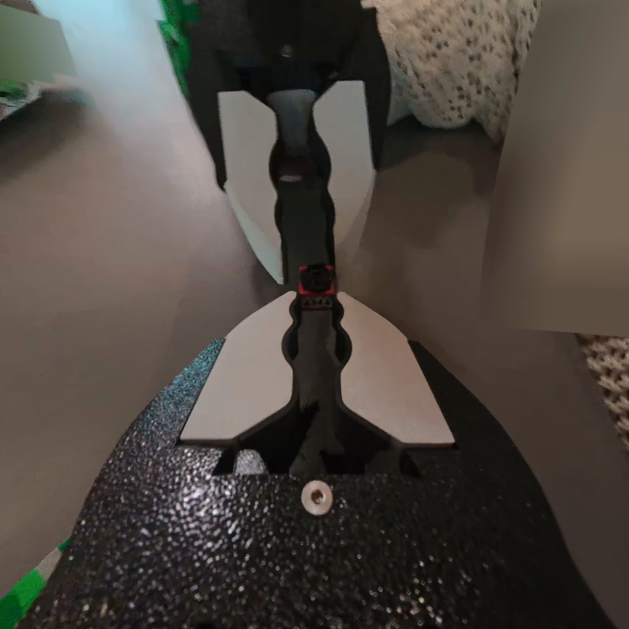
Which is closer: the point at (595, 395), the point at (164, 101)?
The point at (595, 395).

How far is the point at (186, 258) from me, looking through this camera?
Approx. 0.186 metres.

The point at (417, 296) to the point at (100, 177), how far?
Approx. 0.268 metres.

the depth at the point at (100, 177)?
Approx. 0.216 metres.

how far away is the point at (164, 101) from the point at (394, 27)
Approx. 0.224 metres.

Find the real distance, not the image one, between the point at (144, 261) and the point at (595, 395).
Approx. 0.300 metres.

